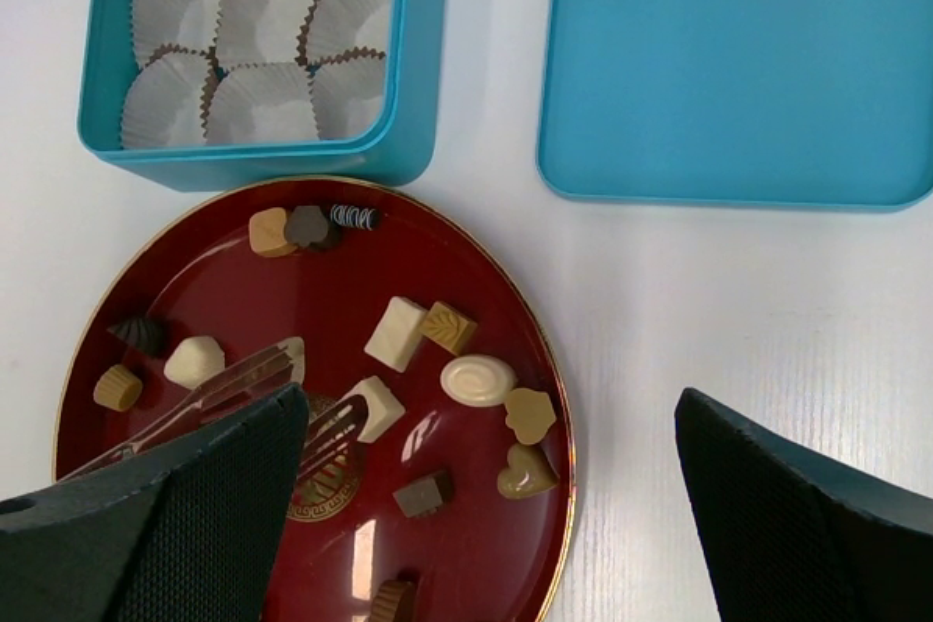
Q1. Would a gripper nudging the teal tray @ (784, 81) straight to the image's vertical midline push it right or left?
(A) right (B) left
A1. (B)

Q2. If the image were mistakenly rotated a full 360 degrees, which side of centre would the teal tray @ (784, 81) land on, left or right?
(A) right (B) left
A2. (A)

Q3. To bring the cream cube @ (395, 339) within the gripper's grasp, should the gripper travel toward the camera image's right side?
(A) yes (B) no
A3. (B)

